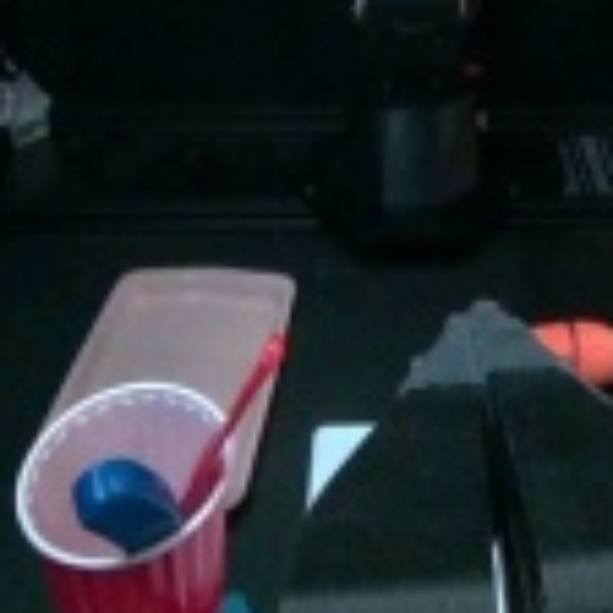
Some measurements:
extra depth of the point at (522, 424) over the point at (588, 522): 2 centimeters
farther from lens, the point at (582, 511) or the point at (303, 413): The point at (303, 413)
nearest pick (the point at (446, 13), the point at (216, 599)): The point at (216, 599)
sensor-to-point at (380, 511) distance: 9 centimeters
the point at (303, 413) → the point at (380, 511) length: 44 centimeters
